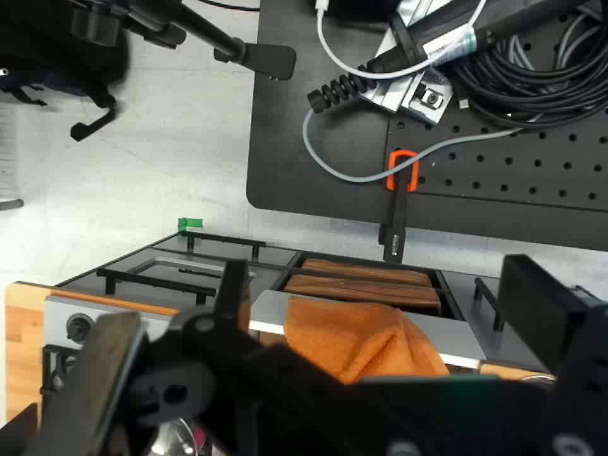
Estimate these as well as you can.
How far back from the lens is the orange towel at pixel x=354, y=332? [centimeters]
69.8 centimeters
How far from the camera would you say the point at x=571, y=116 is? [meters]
0.429 meters
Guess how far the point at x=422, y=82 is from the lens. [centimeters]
45.2 centimeters
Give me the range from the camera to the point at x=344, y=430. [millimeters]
71 millimeters
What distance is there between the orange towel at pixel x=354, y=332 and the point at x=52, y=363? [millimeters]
509 millimeters
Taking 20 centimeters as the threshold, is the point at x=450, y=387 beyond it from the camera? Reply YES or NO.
NO
